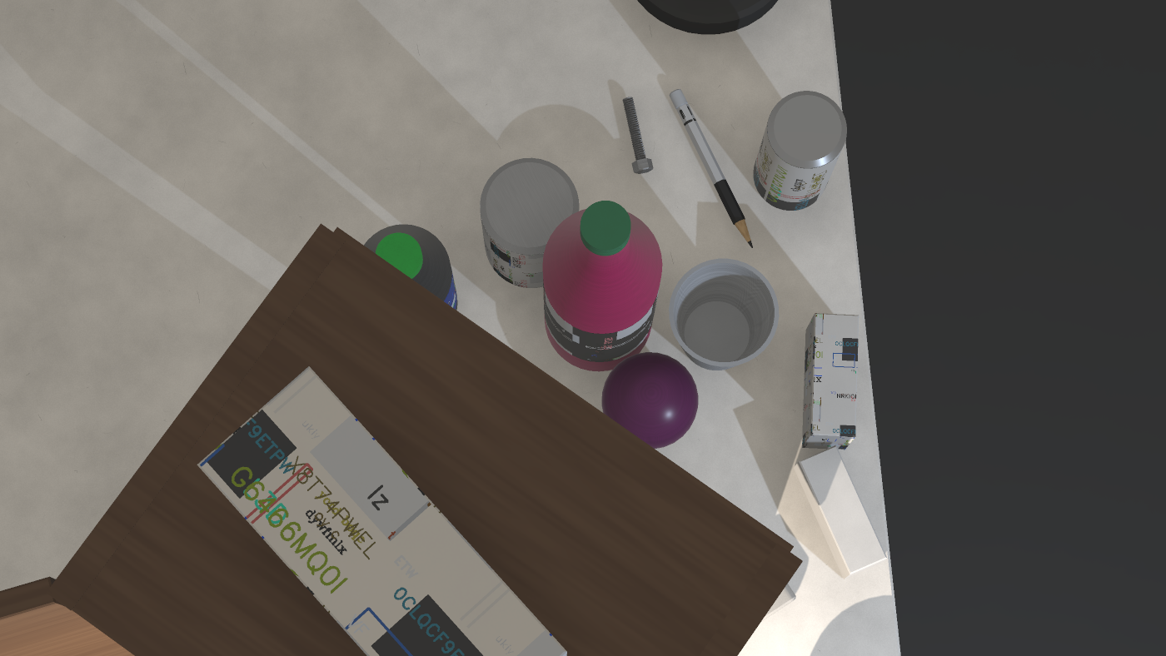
Which is closer to the camera if you compare the surface at (x=74, y=617) and the bolt seen at (x=636, y=139)?
The surface at (x=74, y=617).

Which is closer to the camera if you compare the surface at (x=1068, y=86) and the bottle seen at (x=600, y=285)?
The bottle seen at (x=600, y=285).

Which is closer to the camera if you compare the surface at (x=652, y=428) and the surface at (x=845, y=95)?
The surface at (x=652, y=428).

Which is closer to the camera if you compare the can seen at (x=524, y=216) and the surface at (x=970, y=510)?
The can seen at (x=524, y=216).

Where along the depth axis is the surface at (x=670, y=3), counting from the camera in cm? Roughly is fine.
~182 cm.

Depth to the surface at (x=668, y=250), please. In cm, please. Roughly is fine.
~182 cm.

The can seen at (x=524, y=216) and the surface at (x=670, y=3): distance in cm? Roughly is fine.
~22 cm.

